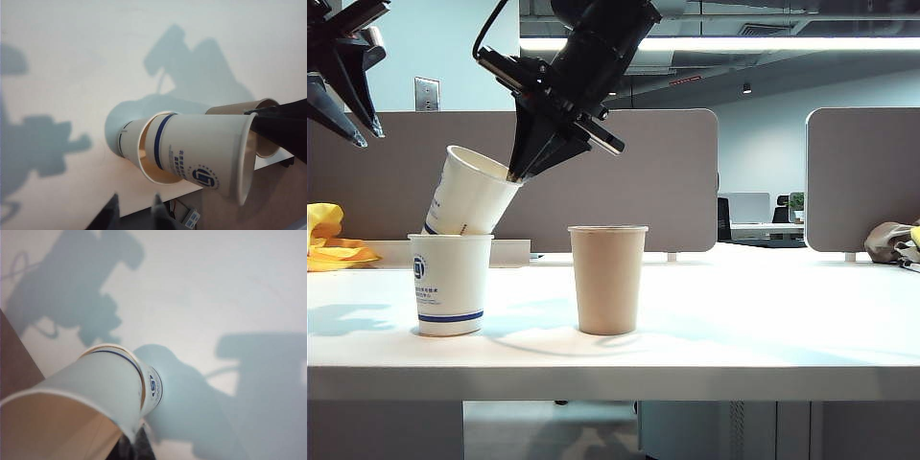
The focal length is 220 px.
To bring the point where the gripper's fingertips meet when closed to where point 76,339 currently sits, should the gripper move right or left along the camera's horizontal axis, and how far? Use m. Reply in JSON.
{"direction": "left", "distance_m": 0.096}

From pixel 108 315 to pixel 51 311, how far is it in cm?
9.5

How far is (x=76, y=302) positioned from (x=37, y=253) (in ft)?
0.40

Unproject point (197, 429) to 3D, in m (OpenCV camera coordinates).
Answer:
(0.042, 0.087, 0.222)

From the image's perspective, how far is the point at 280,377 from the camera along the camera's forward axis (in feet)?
0.67

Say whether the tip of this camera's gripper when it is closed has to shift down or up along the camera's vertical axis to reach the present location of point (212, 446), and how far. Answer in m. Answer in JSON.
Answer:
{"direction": "down", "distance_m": 0.064}

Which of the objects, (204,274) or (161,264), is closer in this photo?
(204,274)

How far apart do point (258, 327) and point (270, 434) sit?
0.10 m

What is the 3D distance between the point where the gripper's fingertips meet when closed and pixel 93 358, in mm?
58

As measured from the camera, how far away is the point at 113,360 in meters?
0.14

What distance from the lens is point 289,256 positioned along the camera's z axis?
0.21 meters

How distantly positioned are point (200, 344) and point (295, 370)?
8.9cm

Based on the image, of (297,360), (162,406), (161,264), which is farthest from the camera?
(161,264)

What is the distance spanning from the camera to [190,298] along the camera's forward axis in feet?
0.80

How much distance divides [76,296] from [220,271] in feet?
0.62

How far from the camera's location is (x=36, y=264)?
13.23 inches

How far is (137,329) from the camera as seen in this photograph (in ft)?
0.86

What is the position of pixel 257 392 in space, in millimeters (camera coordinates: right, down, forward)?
(96, 46, 208)

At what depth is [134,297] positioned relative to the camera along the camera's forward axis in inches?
10.59

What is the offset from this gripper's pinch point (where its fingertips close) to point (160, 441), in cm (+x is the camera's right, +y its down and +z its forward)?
(1.3, 6.7, 13.8)

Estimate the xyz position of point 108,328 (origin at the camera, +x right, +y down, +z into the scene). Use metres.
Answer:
(-0.060, -0.019, 0.276)

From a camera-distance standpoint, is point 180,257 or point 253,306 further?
point 180,257

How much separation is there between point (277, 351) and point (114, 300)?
0.633 feet

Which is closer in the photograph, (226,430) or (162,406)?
(226,430)

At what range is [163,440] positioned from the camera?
0.23m

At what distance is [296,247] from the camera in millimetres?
213

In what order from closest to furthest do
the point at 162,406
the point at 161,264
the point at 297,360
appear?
1. the point at 297,360
2. the point at 162,406
3. the point at 161,264
